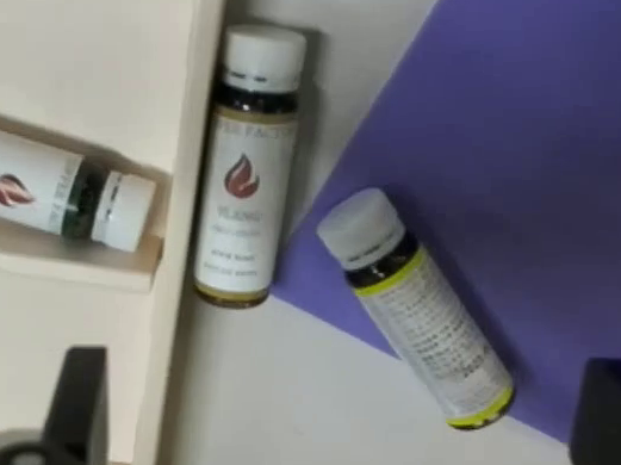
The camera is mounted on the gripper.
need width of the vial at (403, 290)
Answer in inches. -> Around 0.9 inches, I'd say.
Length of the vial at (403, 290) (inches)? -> It's 3.1 inches long.
